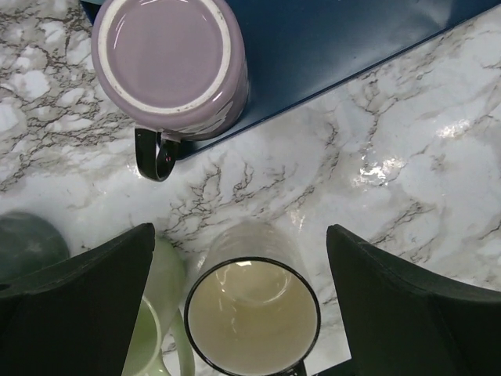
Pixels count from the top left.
tool tip to the dark blue tray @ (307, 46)	6.7 inches
camera depth of the lilac mug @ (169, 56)	6.4 inches
required lateral move for the lilac mug	left
